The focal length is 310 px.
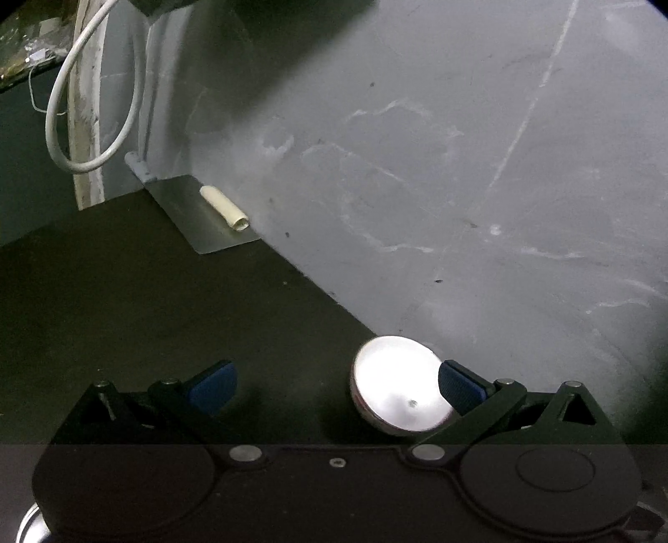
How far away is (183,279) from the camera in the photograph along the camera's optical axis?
0.916 feet

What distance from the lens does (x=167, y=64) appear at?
34.8 centimetres

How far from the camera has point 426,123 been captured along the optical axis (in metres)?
0.194

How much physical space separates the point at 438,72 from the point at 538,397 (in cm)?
20.3

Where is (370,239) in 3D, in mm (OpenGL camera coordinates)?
(29, 41, -268)

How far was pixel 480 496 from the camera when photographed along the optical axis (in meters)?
0.042

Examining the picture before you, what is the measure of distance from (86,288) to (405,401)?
1.019 feet

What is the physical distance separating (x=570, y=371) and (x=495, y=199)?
0.149 m

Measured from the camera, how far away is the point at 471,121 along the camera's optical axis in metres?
0.174

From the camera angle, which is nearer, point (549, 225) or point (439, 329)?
point (549, 225)

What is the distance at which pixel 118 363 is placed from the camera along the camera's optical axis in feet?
0.648

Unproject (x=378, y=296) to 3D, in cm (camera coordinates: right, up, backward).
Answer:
(3.8, -0.9, -28.8)

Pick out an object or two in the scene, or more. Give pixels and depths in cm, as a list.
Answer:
- tabletop [146,313]: 23.8 cm

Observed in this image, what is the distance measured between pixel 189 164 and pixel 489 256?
41.6 centimetres

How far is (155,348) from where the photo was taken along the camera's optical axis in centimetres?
22.0

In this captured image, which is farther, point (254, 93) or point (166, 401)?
point (254, 93)

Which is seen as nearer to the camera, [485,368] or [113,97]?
[485,368]

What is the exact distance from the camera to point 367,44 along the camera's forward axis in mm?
188
